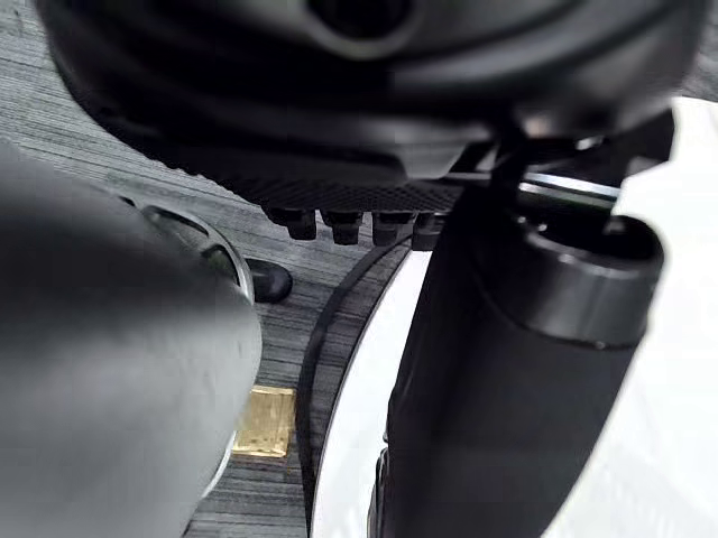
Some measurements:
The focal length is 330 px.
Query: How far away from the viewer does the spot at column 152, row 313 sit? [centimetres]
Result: The depth is 11.7 centimetres.
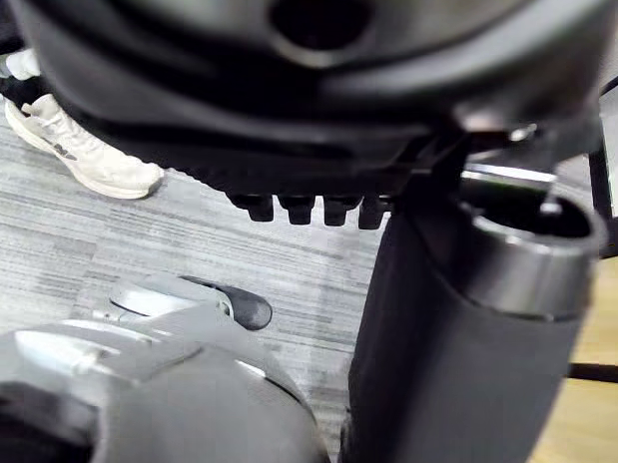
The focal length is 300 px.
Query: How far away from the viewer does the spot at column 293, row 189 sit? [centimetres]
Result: The depth is 7.7 centimetres.
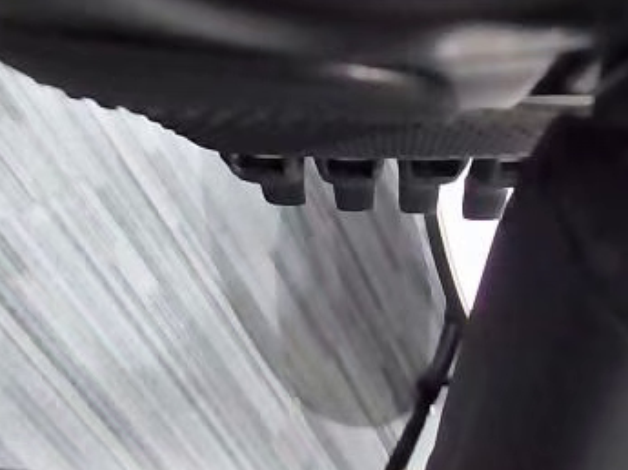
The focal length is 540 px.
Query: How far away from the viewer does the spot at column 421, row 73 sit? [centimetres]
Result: The depth is 5.1 centimetres.
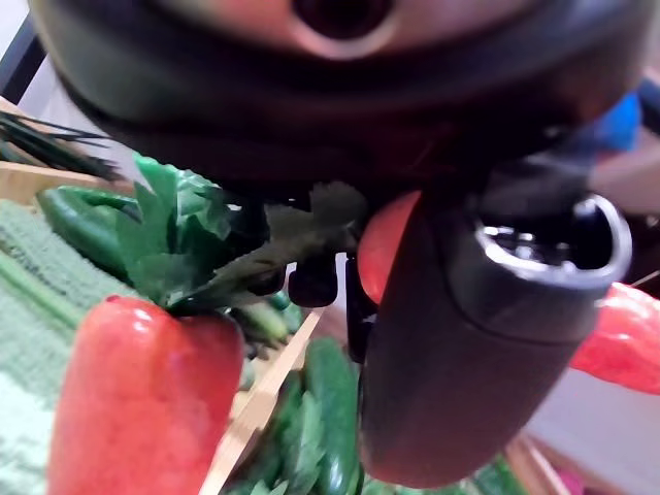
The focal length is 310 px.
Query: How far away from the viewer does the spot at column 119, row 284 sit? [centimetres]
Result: The depth is 28.4 centimetres.
